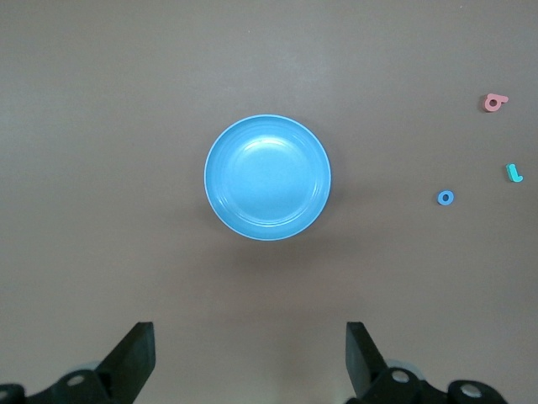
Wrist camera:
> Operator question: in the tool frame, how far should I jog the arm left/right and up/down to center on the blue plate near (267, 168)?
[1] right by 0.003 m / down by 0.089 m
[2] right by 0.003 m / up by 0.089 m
2
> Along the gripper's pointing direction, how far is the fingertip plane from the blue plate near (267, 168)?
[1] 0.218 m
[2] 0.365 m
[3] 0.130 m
2
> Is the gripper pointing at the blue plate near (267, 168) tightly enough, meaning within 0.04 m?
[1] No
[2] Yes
1
